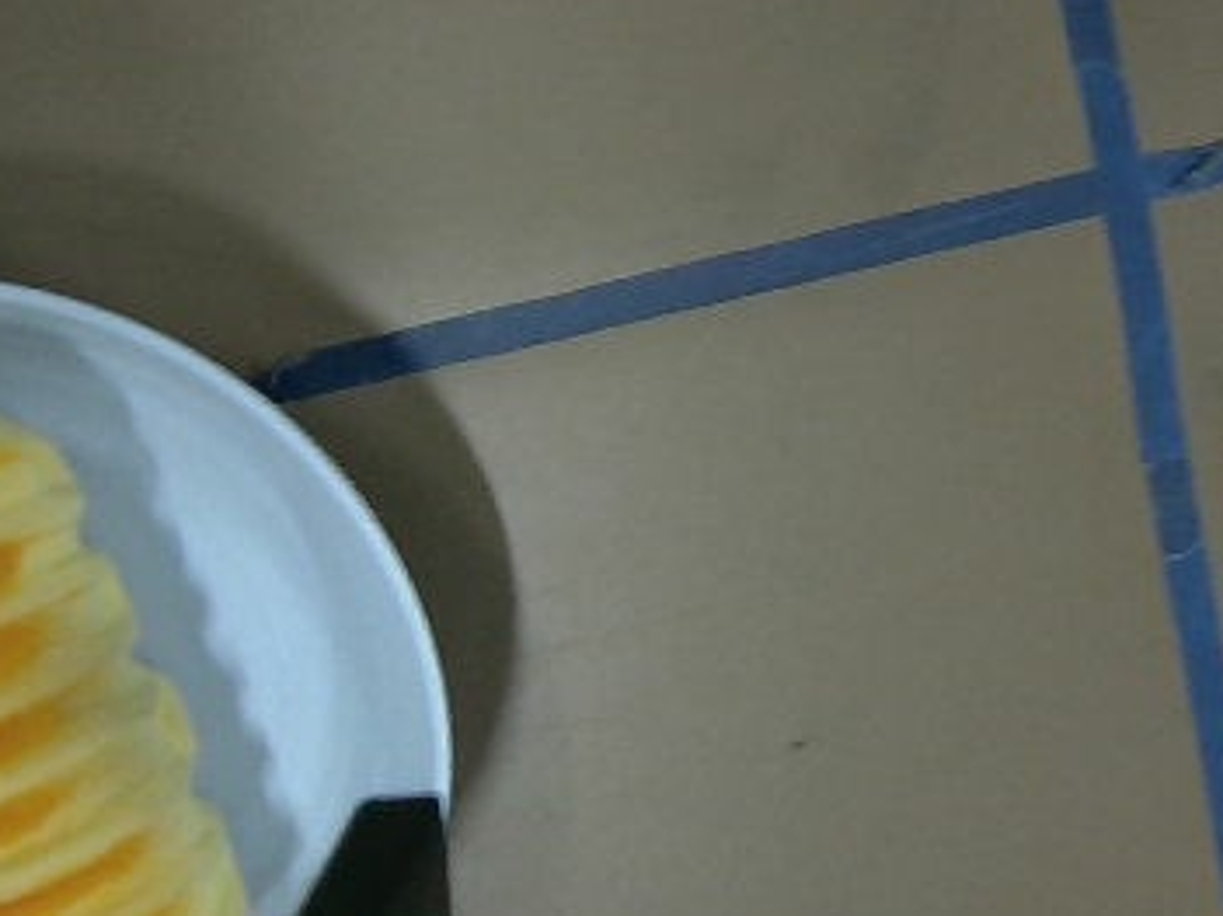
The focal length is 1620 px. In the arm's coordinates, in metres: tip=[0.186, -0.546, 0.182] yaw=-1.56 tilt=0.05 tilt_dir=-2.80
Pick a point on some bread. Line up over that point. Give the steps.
Bread: at (8, 754)
Spot straight below the gripper: (850, 366)
Offset right in the image: about -0.167 m
Offset up in the image: about -0.063 m
Image right, in the arm's axes = (cos(yaw), sin(yaw)) = (cos(-1.56), sin(-1.56)) = (0.011, -1.000)
Image up, in the arm's axes = (-sin(yaw), cos(yaw)) = (1.000, 0.011)
Move = offset right * image right + offset up * image up = -0.167 * (0.011, -1.000) + (-0.063) * (1.000, 0.011) = (-0.065, 0.166) m
Target = tip + move = (0.186, -0.546) + (-0.065, 0.166) = (0.121, -0.380) m
Distance to move = sqrt((-0.065)^2 + 0.166^2) = 0.178 m
Lined up before the move (within 0.02 m)? 0.178 >= 0.02, so no
